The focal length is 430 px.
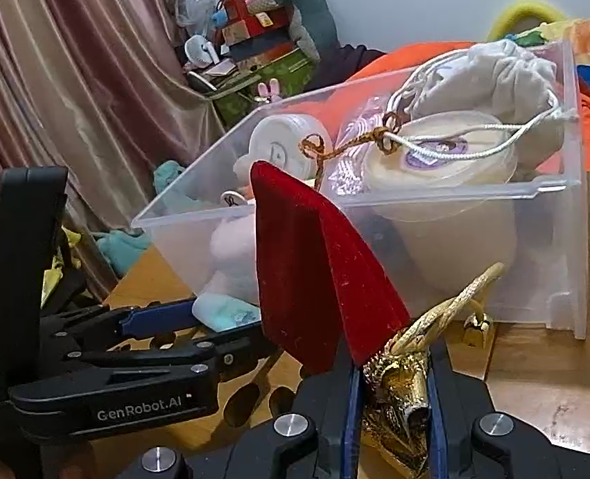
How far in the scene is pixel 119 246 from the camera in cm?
178.5

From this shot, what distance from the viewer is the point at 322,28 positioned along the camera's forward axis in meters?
1.77

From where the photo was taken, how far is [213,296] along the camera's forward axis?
0.875 feet

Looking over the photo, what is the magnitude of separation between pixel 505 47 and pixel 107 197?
1.95 m

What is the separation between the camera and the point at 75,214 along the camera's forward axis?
167.5cm

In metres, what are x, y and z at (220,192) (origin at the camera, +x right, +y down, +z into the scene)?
(-0.058, -0.036, 0.330)

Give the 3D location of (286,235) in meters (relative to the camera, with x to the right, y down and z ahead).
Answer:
(-0.003, -0.001, 0.130)

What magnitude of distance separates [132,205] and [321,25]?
120.2cm

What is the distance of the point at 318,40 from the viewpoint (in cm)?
177.4

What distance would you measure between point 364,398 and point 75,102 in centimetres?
201.5

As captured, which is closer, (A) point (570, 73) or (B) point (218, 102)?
(A) point (570, 73)

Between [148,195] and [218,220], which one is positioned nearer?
[218,220]

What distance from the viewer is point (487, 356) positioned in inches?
6.41

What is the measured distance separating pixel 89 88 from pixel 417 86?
6.372ft

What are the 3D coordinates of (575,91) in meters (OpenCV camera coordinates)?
(0.114, -0.064, 0.144)

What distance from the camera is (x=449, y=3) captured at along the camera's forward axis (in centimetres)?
151.2

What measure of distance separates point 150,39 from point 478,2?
152.0 cm

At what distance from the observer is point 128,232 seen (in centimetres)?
193.1

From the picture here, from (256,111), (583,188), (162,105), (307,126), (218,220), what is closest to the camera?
(583,188)

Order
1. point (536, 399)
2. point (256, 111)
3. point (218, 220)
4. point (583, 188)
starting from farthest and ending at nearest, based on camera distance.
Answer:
point (256, 111) > point (218, 220) > point (536, 399) > point (583, 188)

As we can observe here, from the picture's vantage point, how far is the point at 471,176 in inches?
5.87

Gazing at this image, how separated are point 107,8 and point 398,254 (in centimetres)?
211.3
